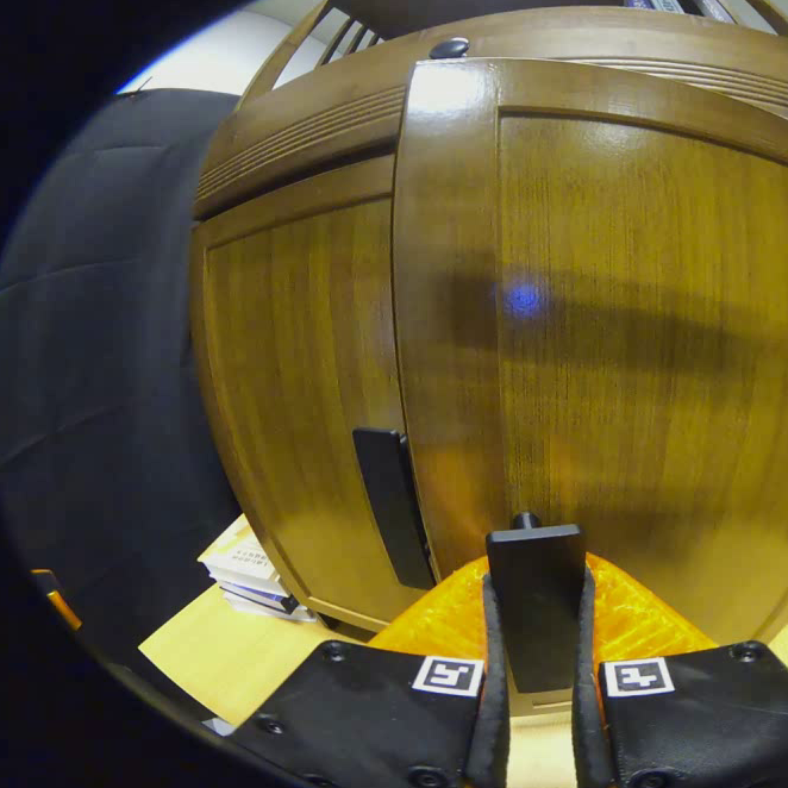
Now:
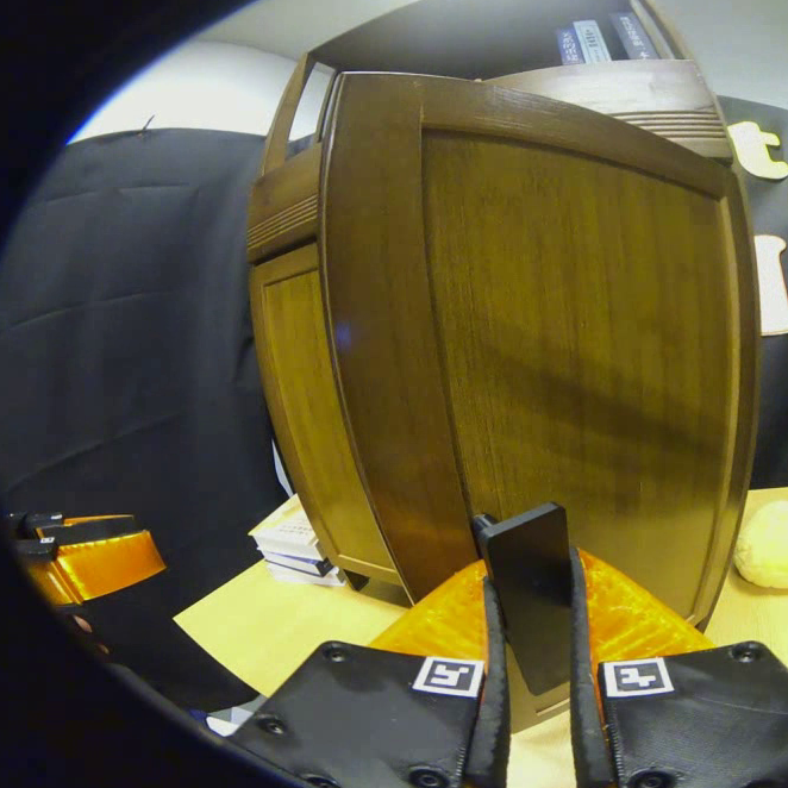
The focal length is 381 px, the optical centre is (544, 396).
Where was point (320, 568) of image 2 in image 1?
[286, 604]
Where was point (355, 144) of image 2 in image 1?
moved
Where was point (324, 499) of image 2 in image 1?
[286, 539]
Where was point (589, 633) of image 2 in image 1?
on the gripper
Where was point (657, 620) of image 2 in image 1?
on the gripper
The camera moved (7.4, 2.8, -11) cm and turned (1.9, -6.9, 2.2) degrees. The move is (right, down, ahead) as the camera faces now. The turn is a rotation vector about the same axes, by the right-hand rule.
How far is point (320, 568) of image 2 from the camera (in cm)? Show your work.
In image 1: (286, 604)
Lens distortion: too large to triangulate
Depth ≈ 49.6 cm
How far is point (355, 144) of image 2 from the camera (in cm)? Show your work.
In image 1: it moved, so can't triangulate
Depth ≈ 9.6 cm
